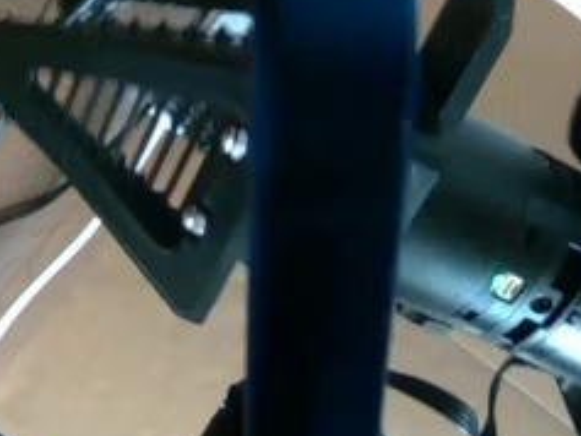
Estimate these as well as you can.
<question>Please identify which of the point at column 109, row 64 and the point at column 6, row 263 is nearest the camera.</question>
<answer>The point at column 109, row 64.</answer>
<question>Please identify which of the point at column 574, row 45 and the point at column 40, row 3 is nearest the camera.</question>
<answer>The point at column 40, row 3.</answer>
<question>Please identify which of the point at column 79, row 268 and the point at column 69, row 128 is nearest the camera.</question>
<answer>The point at column 69, row 128.</answer>
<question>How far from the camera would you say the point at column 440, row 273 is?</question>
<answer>20.7cm.</answer>
